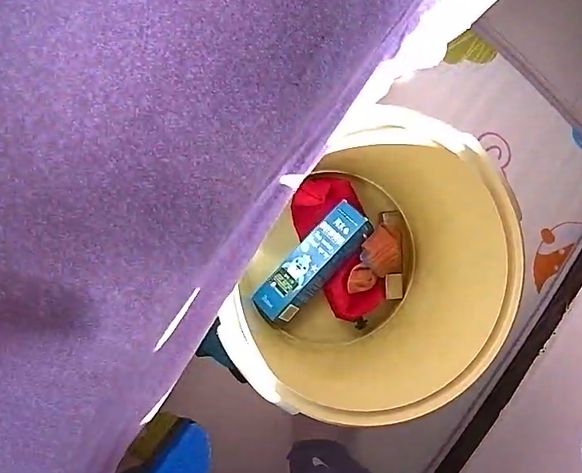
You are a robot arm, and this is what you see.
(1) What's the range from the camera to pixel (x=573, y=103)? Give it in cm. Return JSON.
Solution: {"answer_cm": 70.4}
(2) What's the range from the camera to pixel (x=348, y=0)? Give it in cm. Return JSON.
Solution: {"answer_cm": 16.9}
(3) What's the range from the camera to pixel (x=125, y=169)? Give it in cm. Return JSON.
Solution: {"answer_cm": 15.7}
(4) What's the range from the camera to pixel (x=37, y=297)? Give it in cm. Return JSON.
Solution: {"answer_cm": 15.4}
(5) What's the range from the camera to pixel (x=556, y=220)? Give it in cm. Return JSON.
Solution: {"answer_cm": 69.9}
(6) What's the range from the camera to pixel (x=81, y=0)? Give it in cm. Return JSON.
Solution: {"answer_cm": 14.2}
